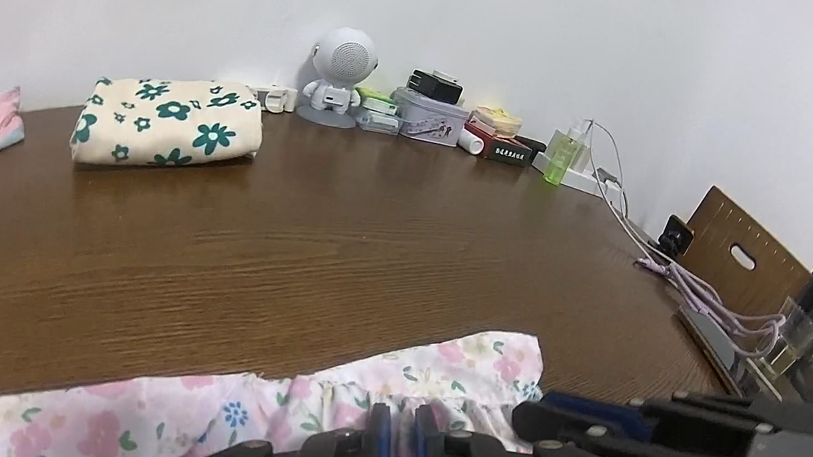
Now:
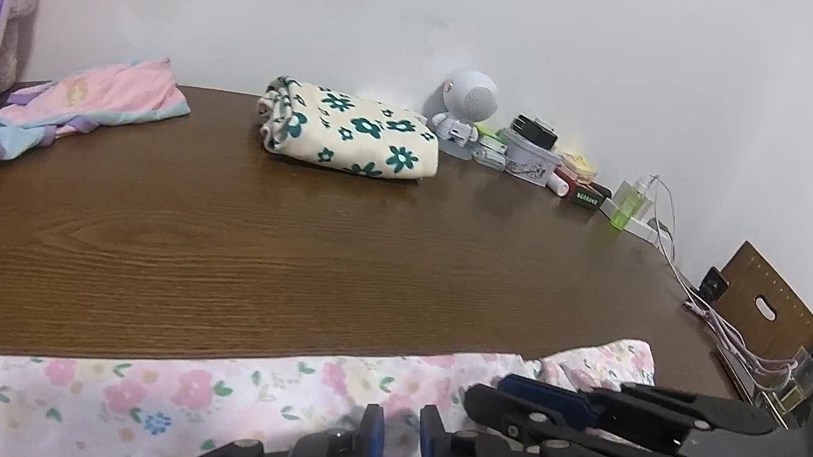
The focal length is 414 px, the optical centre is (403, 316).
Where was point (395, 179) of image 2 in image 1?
[213, 163]
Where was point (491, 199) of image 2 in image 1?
[359, 166]
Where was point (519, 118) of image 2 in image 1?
[415, 74]
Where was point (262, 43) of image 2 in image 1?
[110, 49]
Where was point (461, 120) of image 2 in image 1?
[335, 84]
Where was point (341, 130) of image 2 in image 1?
[138, 121]
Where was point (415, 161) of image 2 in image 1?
[232, 136]
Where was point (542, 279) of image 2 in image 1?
[393, 253]
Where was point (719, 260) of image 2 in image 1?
[686, 209]
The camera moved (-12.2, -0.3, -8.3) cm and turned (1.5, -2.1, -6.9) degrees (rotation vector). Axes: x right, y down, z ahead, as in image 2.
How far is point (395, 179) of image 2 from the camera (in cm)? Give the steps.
Match in image 1: (213, 163)
Lens distortion: too large to triangulate
Estimated depth ≈ 40.5 cm
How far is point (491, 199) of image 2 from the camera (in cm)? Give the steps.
Match in image 1: (359, 166)
Lens distortion: too large to triangulate
Estimated depth ≈ 49.3 cm
